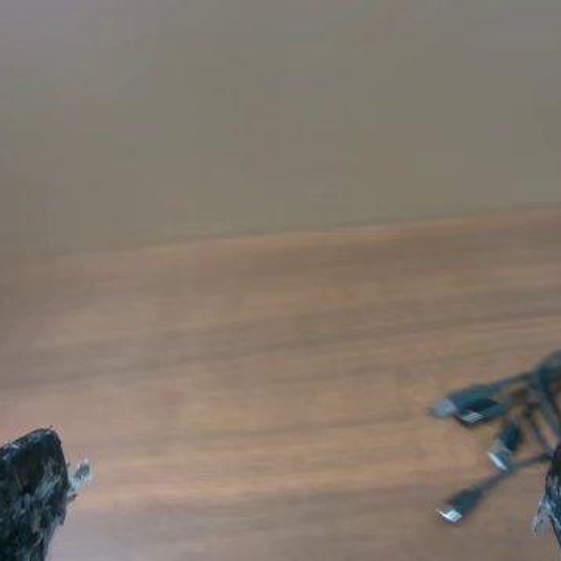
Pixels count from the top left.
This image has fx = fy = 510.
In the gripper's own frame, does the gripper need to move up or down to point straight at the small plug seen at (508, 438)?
down
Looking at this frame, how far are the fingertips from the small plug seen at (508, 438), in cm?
25.9 cm
